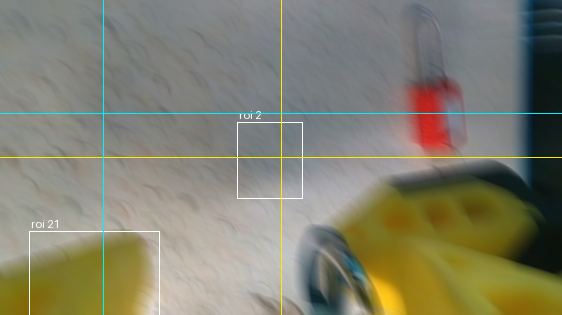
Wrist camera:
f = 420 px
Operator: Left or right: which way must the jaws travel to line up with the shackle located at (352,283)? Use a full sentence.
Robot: The side of the gripper that the shackle located at (352,283) is on is the right.
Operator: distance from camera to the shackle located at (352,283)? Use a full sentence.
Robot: The shackle located at (352,283) appears at a camera distance of 3.5 inches.
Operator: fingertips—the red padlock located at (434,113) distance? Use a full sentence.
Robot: Right now, the red padlock located at (434,113) is 9.7 inches from the gripper tips.
